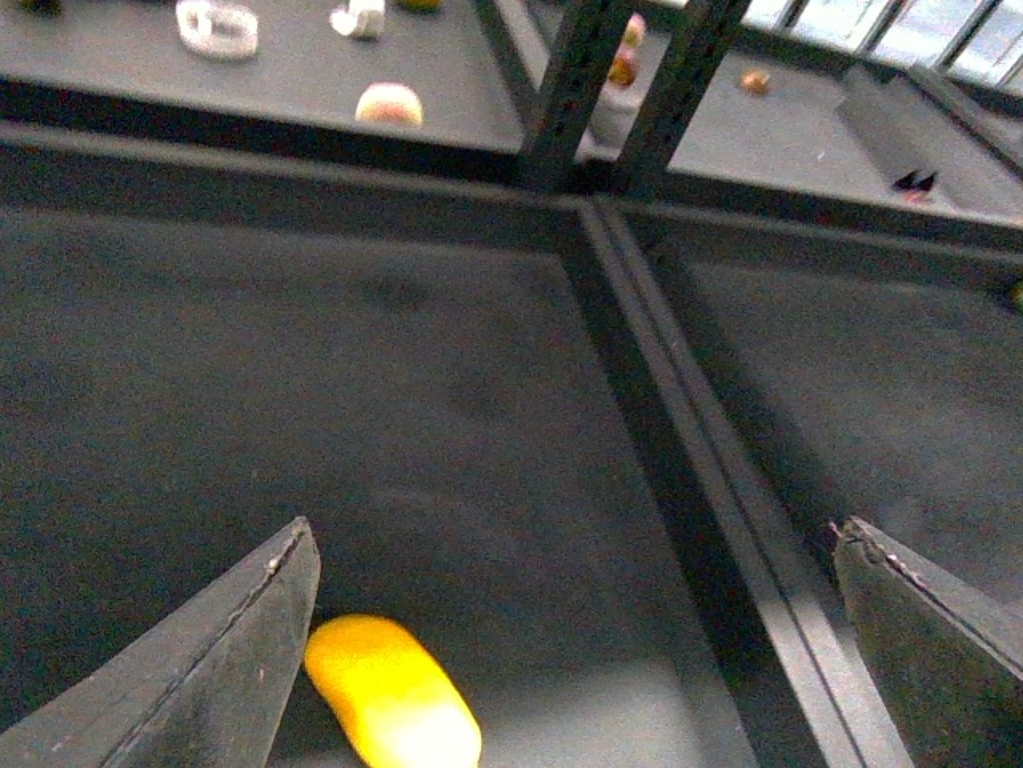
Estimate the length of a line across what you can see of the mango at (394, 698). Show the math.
Physical span ≈ 6.2 cm
Opposite edges: (343, 731), (442, 669)
Apparent span = √((442 − 343)² + (731 − 669)²) = 117 px
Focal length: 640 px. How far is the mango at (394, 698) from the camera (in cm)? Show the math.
Distance = focal length × physical span ÷ apparent span = 640 × 6.2 ÷ 117 = 33.9 cm
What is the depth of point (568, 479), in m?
0.543
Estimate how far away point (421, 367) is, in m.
0.575
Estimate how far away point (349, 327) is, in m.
0.580
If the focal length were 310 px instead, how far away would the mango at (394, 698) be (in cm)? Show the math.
Distance = focal length × physical span ÷ apparent span = 310 × 6.2 ÷ 117 = 16.4 cm
